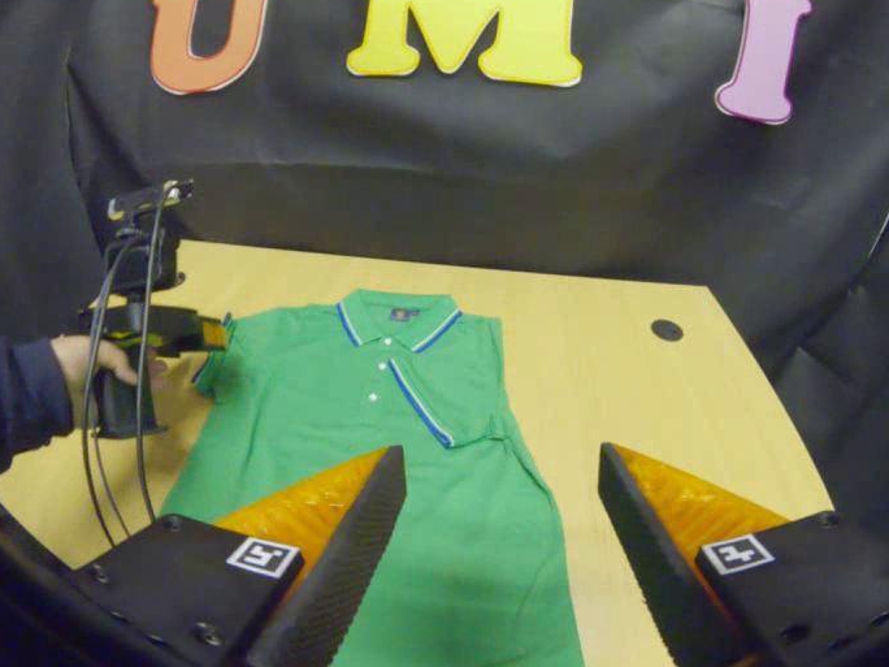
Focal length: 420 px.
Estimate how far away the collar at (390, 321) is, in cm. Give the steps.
Physical span ≈ 16.1 cm
Opposite edges: (341, 318), (451, 325)
Apparent span = √((451 − 341)² + (325 − 318)²) = 110 px
Distance = focal length × physical span / apparent span = 420 × 16.1 / 110 = 61.5 cm
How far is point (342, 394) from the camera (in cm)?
45.3
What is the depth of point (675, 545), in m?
0.08
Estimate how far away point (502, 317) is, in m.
0.63
